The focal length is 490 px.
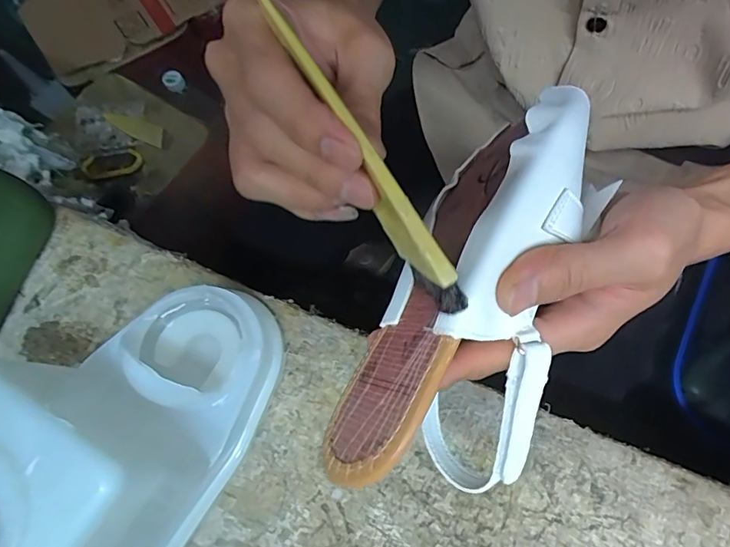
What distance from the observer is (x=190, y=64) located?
87.8cm

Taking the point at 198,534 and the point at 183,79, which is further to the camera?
the point at 183,79

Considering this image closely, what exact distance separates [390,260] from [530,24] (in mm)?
702

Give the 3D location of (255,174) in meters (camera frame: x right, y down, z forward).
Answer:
(-0.044, -0.041, 0.211)

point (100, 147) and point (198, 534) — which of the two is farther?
point (100, 147)

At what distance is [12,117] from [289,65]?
42.5 cm

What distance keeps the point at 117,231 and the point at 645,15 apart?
0.399 meters

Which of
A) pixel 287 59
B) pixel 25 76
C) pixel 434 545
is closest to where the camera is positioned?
pixel 287 59

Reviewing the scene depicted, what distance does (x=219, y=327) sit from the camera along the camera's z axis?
324 mm

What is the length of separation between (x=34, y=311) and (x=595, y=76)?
42.8cm

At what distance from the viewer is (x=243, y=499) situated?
1.038ft

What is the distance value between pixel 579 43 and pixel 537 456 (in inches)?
11.49

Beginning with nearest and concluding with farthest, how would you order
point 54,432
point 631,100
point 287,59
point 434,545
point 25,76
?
point 287,59 → point 54,432 → point 434,545 → point 631,100 → point 25,76

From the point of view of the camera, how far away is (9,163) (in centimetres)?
44.7

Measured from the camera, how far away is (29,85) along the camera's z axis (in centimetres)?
110.7

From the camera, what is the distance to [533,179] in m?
0.195

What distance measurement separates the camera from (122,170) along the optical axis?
81.1 centimetres

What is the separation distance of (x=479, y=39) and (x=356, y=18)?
307mm

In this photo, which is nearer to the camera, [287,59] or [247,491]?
[287,59]

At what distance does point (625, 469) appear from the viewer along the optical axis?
11.41 inches

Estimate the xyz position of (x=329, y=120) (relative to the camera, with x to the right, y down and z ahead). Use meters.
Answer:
(-0.011, -0.053, 0.172)

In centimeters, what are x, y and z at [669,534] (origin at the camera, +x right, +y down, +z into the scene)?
(18.6, 15.9, 27.5)

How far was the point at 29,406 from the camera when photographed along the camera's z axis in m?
0.238
